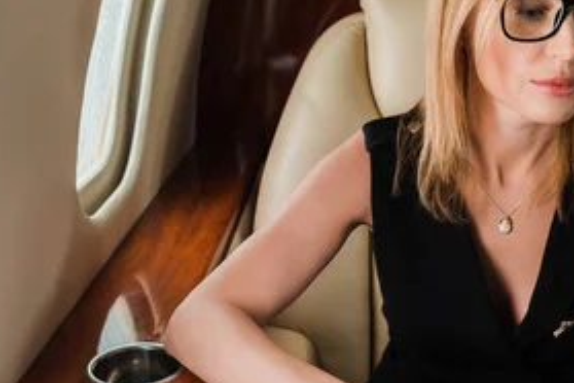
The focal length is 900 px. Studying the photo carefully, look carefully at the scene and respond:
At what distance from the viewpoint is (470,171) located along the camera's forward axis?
49.7 inches

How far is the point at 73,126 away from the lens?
1.27 metres

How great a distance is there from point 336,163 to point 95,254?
1.51ft

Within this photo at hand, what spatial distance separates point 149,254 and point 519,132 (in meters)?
0.70

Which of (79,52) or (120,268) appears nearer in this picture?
(79,52)

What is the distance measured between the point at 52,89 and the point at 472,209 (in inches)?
23.0

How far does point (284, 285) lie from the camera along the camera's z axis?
3.86 ft

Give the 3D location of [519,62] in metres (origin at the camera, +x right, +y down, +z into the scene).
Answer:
(0.29, -0.16, 1.12)

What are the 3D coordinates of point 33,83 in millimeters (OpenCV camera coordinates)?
(-301, -128, 1095)

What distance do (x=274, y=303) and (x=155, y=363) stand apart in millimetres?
178

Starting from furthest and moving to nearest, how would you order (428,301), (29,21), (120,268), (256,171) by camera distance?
(256,171) → (120,268) → (428,301) → (29,21)

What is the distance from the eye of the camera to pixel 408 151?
49.9 inches

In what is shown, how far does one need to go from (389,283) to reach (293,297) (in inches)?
6.1

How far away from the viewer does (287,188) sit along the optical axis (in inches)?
62.5

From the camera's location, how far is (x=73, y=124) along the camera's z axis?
1.27 metres

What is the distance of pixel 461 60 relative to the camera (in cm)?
122

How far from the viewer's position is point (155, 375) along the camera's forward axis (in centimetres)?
116

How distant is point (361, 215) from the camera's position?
127cm

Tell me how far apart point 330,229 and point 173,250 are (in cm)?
48

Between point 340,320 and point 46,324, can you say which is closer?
point 46,324

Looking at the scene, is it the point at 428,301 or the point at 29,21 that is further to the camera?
the point at 428,301

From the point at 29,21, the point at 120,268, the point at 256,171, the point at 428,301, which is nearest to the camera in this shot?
the point at 29,21

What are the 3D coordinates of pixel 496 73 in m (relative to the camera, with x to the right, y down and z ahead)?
(0.27, -0.15, 1.15)
